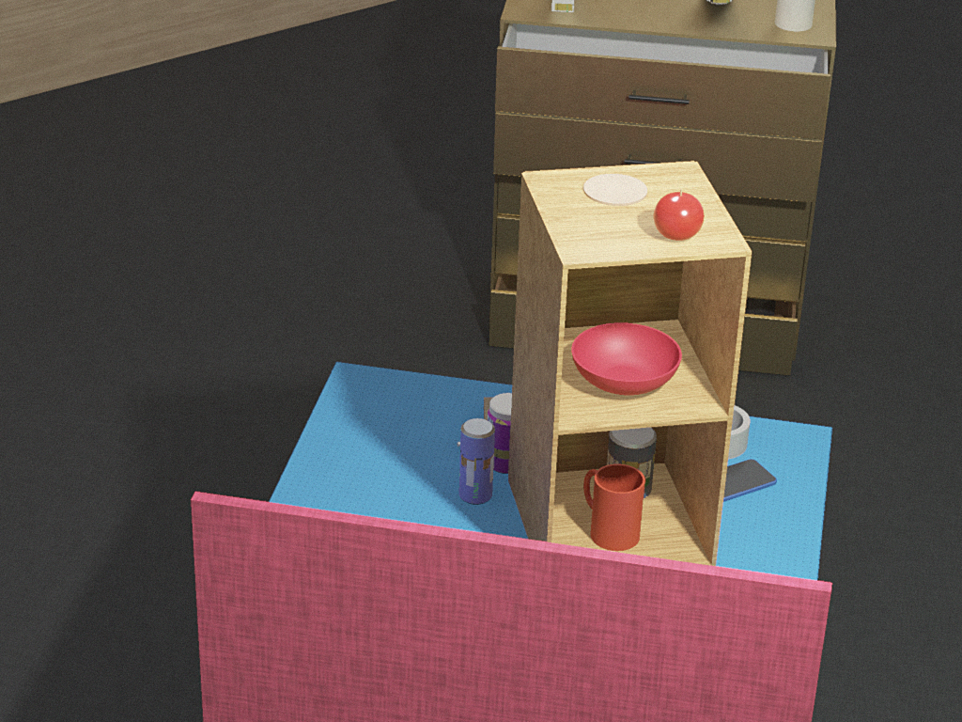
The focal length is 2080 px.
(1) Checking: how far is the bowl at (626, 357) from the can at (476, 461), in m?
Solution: 0.30m.
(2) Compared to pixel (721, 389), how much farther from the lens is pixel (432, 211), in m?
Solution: 2.78m.
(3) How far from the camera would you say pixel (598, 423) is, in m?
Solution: 2.99m.
